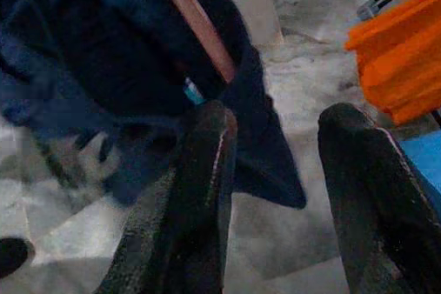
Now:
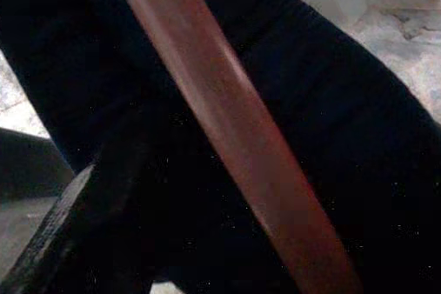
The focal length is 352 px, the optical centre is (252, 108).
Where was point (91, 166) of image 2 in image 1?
on the gripper
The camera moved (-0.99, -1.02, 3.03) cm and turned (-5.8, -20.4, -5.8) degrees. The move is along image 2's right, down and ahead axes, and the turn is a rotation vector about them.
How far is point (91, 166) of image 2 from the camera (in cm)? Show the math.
Match in image 1: it moves with the camera, so can't triangulate
Estimated depth ~ 6.7 cm
